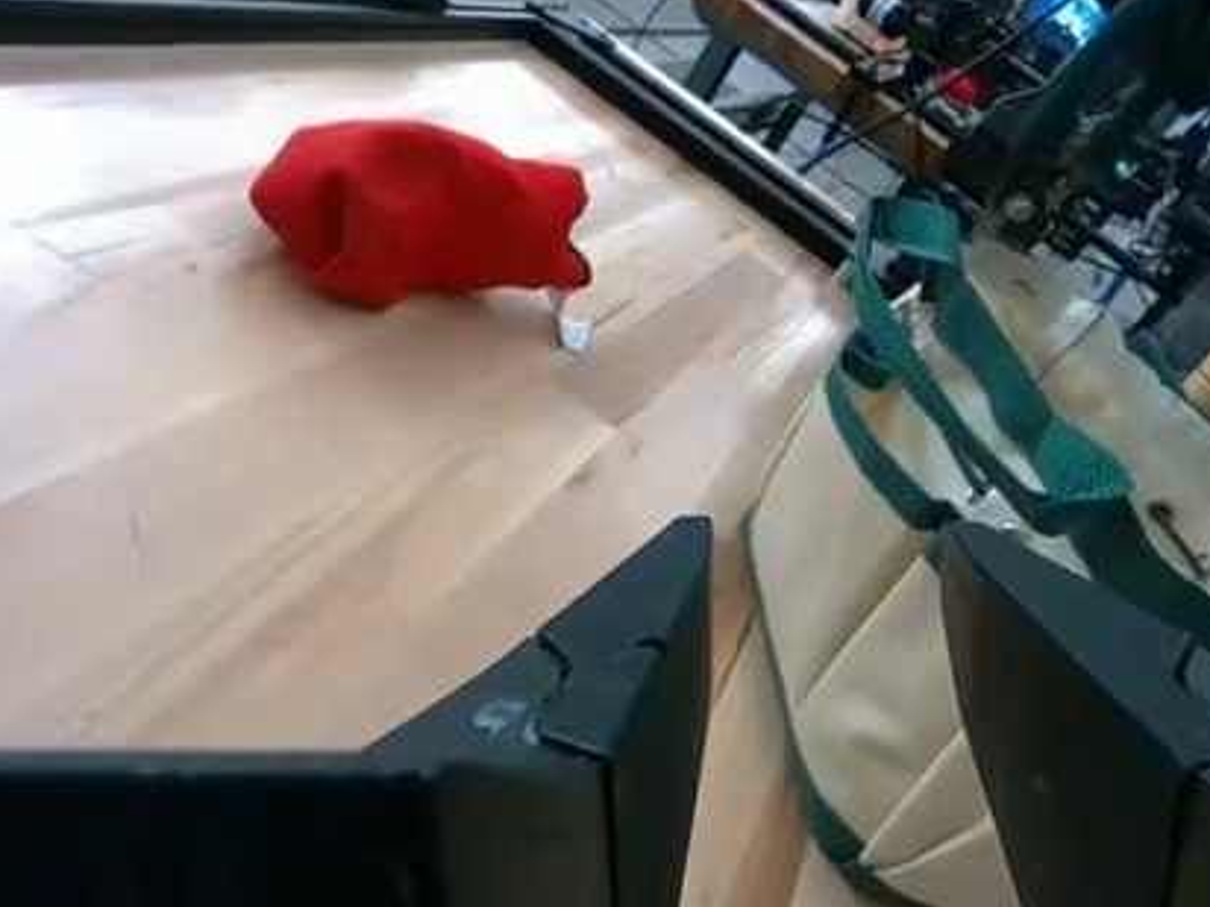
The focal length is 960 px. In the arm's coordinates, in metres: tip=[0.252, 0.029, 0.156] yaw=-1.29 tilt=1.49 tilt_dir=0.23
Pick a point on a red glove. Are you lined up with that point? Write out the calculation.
Red glove: pixel (406, 212)
Going straight down, the gripper lands: below the picture
Gap right in the picture ≈ -0.103 m
Gap up in the picture ≈ 0.257 m
Picture right, in the arm's axes = (cos(yaw), sin(yaw)) = (cos(-1.29), sin(-1.29)) = (0.277, -0.961)
Picture up, in the arm's axes = (-sin(yaw), cos(yaw)) = (0.961, 0.277)
Move = gap right · picture right + gap up · picture up = -0.103 · (0.277, -0.961) + 0.257 · (0.961, 0.277) = (0.218, 0.170) m
New position = tip + move = (0.252, 0.029) + (0.218, 0.170) = (0.470, 0.199) m
Distance to move = √(0.218² + 0.170²) = 0.276 m
Lined up (within 0.02 m)? 0.276 ≥ 0.02, so no
